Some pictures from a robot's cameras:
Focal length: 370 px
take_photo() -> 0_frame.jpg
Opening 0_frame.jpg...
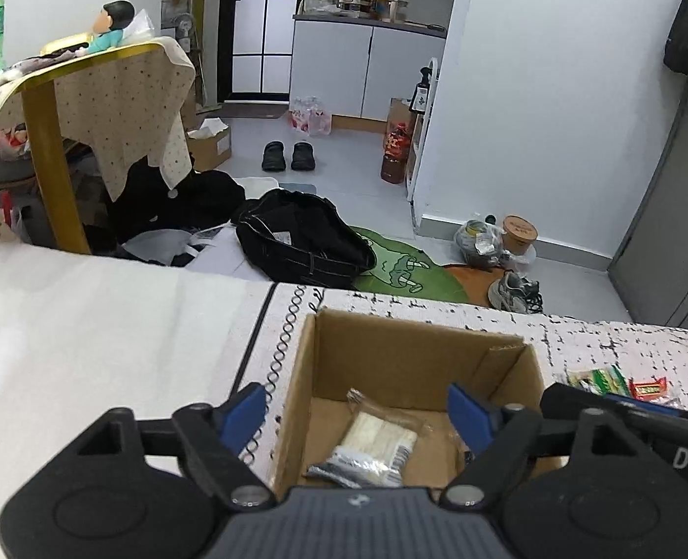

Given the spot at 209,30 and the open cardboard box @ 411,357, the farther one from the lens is the spot at 209,30.
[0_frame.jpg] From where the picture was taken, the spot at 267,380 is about 30.4 cm away.
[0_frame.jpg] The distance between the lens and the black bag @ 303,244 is 94.3 cm.
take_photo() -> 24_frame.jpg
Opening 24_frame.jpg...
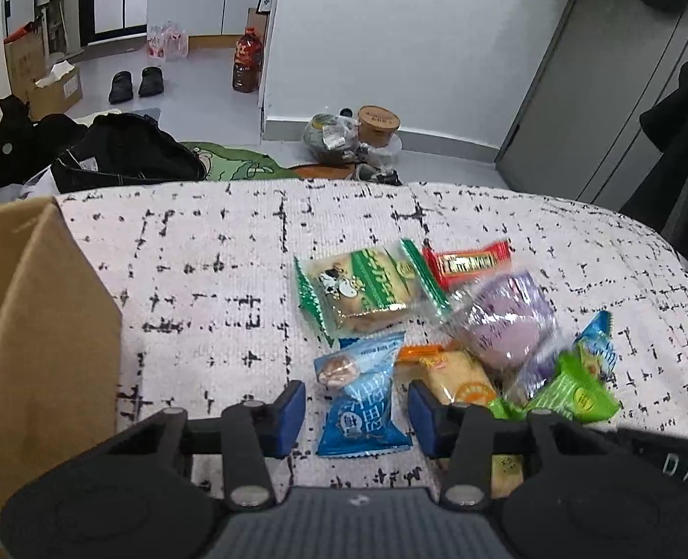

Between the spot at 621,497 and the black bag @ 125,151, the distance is 95.8 cm.
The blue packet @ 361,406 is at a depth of 15.1 cm.
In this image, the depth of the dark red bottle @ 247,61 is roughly 127.9 cm.
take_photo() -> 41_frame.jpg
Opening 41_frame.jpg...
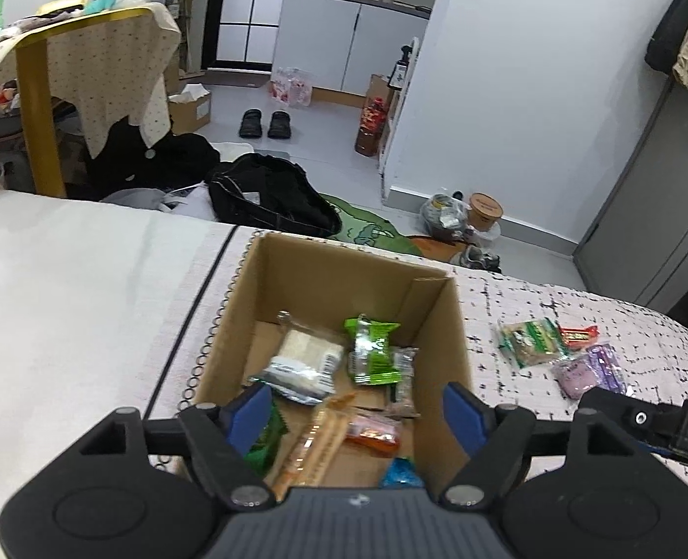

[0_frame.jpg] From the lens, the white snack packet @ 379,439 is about 23.4 cm away.
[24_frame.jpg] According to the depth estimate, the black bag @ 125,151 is 72.6 cm from the camera.
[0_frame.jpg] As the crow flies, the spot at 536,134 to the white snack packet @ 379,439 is 125.8 cm.
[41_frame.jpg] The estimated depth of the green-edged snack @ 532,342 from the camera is 35.1 cm.
